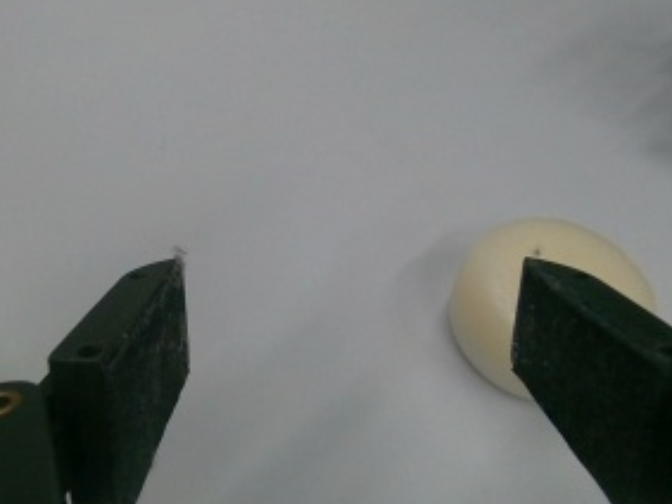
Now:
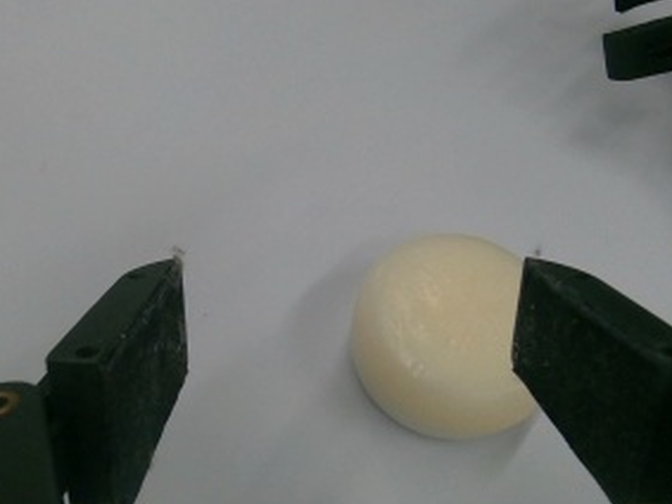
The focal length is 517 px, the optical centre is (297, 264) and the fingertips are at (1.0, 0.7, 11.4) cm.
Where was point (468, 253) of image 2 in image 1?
[565, 234]
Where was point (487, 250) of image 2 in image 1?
[582, 234]
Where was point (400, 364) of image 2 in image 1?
[497, 332]
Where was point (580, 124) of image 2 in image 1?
[658, 137]
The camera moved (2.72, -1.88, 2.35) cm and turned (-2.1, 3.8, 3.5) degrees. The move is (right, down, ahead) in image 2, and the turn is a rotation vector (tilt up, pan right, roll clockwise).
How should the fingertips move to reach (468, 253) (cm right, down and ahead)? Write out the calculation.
Same point in image 1: (565, 234)
Lens distortion: small
Corrected for the turn = (565, 234) rotated by (2.1, -3.8, -3.5) degrees = (521, 201)
Shift in x = 521 - 468 = 53 px
Pixels from centre = 521 - 297 = 224 px
Depth = (focal length × move right - pixels from centre × move ahead) / shift = (517 × 2.72 - 224 × 2.35) / 53 = (1406.24 - 526.4) / 53 = 879.84 / 53 = 16.6 cm
Right of the camera = (x - centre x) × depth / focal length = (468 - 297) × 16.6 / 517 = 5.5 cm
Down from the camera = (y - centre y) × depth / focal length = (253 - 264) × 16.6 / 517 = -0.4 cm
Offset = (right, down, depth) - fingertips = (5.5, -0.4, 16.6) - (1.0, 0.7, 11.4) = (4.5, -1.1, 5.2) cm
Between the fingers? no
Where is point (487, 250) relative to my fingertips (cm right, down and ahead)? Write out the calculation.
Same point in image 1: (582, 234)
Lens distortion: small
Corrected for the turn = (582, 234) rotated by (2.1, -3.8, -3.5) degrees = (537, 200)
Shift in x = 537 - 487 = 50 px
Pixels from centre = 537 - 297 = 240 px
Depth = (focal length × move right - pixels from centre × move ahead) / shift = (517 × 2.72 - 240 × 2.35) / 50 = (1406.24 - 564) / 50 = 842.24 / 50 = 16.8 cm
Right of the camera = (x - centre x) × depth / focal length = (487 - 297) × 16.8 / 517 = 6.2 cm
Down from the camera = (y - centre y) × depth / focal length = (250 - 264) × 16.8 / 517 = -0.5 cm
Offset = (right, down, depth) - fingertips = (6.2, -0.5, 16.8) - (1.0, 0.7, 11.4) = (5.2, -1.2, 5.4) cm
Between the fingers? no
